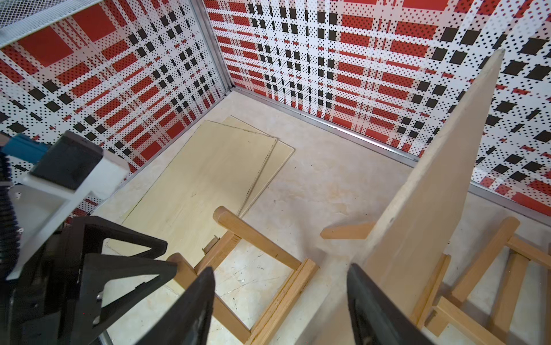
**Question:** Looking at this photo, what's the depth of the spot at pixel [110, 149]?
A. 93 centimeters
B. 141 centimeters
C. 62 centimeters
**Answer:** C

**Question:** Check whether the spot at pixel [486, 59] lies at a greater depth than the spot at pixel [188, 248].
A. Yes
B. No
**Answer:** B

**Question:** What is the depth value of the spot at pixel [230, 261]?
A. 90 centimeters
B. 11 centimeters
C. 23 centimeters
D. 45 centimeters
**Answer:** D

